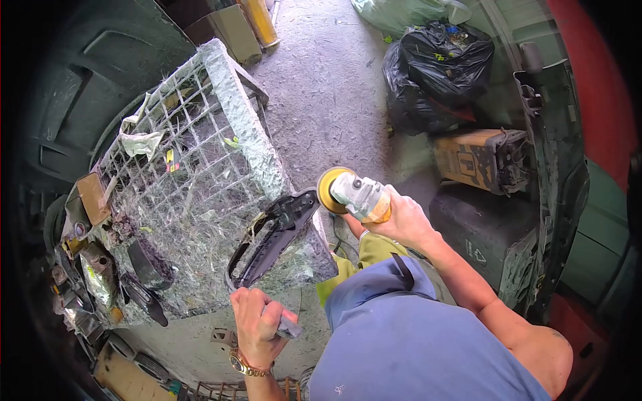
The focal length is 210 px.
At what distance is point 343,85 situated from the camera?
44.64 inches

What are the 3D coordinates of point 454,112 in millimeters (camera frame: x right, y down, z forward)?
(705, -497, 943)

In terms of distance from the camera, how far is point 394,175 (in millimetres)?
1350

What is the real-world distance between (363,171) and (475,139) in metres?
0.724

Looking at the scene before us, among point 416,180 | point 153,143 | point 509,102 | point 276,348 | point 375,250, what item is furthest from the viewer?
point 416,180

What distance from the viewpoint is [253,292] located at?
216mm

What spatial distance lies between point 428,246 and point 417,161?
118.0 cm

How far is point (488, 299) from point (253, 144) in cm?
53.3

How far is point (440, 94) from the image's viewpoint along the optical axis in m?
0.911

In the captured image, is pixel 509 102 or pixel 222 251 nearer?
pixel 222 251

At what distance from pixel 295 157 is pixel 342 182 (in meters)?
0.908

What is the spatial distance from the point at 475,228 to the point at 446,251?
34.04 inches

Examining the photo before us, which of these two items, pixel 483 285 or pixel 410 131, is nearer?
pixel 483 285

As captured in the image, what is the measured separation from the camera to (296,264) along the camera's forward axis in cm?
45.2

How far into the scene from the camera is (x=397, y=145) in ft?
4.256

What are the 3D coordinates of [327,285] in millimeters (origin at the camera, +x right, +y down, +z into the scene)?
(-12, 289, 651)

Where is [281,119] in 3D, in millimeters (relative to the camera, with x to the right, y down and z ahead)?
(-292, -476, 1131)

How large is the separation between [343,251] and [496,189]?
1.070 meters

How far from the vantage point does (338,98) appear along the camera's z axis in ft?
3.796

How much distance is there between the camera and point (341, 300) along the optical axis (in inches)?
20.85

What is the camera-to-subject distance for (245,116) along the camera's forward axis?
1.125 ft

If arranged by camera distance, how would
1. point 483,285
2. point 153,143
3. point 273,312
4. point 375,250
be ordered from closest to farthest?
point 273,312, point 483,285, point 153,143, point 375,250

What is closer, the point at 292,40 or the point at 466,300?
the point at 466,300
